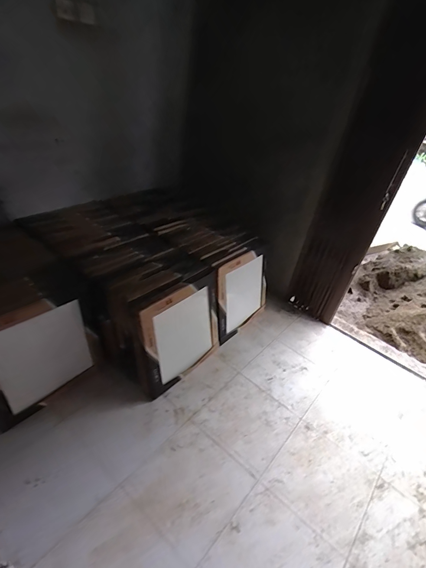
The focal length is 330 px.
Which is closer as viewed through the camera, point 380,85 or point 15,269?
point 15,269

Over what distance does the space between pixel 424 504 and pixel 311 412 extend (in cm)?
55.5

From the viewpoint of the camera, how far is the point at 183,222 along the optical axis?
203.5cm

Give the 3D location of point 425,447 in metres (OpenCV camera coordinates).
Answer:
(1.013, 0.779, 1.539)

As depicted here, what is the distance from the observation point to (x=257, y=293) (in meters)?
2.112

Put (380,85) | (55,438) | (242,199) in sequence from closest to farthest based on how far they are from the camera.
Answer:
1. (55,438)
2. (380,85)
3. (242,199)

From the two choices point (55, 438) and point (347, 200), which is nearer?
point (55, 438)

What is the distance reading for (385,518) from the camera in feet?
4.210

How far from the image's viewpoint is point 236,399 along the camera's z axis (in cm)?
161.4

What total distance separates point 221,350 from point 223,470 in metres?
0.642

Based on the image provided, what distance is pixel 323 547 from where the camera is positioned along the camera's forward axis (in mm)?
1185

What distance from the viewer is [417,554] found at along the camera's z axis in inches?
47.24

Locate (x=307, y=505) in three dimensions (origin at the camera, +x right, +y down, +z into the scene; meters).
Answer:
(0.375, 0.883, 1.289)

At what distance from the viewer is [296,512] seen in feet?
4.131

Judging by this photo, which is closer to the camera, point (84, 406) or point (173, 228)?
point (84, 406)

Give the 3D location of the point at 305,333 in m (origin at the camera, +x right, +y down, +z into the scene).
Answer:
(0.596, 0.321, 2.100)

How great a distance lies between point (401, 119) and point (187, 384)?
164.5 cm

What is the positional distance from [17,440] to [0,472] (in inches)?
4.59

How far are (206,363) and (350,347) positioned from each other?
0.953 meters

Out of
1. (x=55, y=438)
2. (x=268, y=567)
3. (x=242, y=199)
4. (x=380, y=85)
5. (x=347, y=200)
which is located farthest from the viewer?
(x=242, y=199)

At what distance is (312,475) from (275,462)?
161mm

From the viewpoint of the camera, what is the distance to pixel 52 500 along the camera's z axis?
1173mm

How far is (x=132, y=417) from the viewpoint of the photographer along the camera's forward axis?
1.456m
